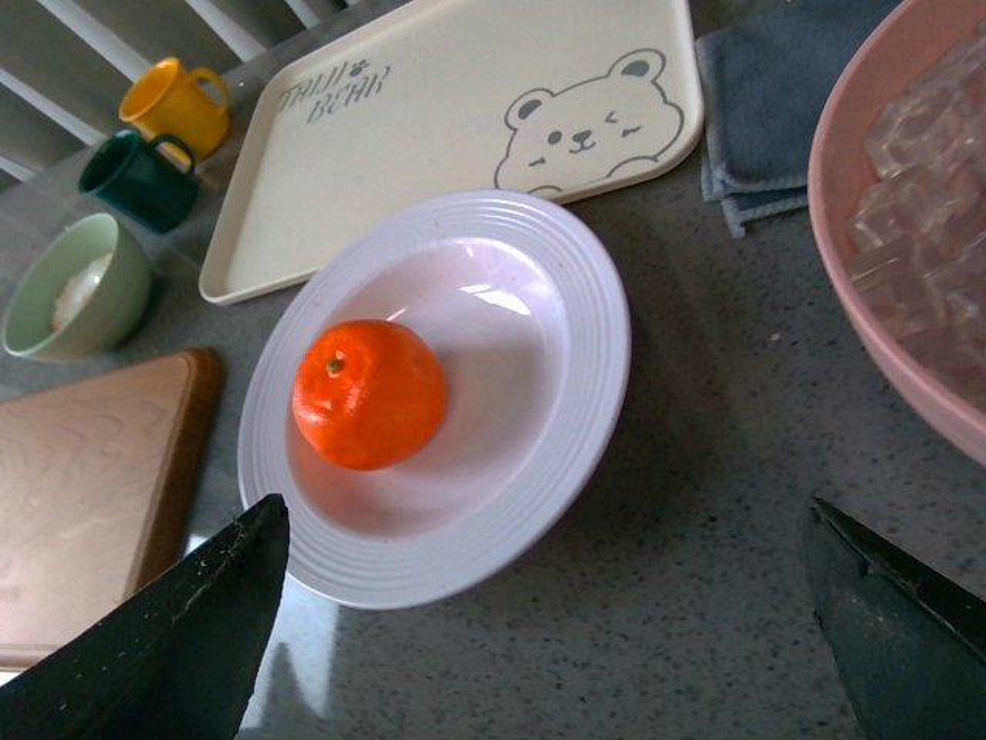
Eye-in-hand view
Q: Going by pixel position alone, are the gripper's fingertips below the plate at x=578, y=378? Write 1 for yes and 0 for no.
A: 1.
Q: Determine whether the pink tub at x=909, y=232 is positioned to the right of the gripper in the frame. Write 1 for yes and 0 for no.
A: 1
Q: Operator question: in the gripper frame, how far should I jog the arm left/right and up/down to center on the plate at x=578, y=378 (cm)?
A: 3 centimetres to the right / 6 centimetres down.
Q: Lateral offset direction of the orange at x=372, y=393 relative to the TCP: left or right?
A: Left.
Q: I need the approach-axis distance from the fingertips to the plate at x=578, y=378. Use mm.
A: Roughly 151 millimetres.
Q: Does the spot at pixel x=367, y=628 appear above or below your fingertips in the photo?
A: Below.
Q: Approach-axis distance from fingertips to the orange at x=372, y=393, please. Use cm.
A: Roughly 16 centimetres.
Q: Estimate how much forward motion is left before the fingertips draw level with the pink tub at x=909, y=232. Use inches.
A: Roughly 4 inches.
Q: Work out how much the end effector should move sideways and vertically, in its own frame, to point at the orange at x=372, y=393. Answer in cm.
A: 6 centimetres to the left / 7 centimetres down.
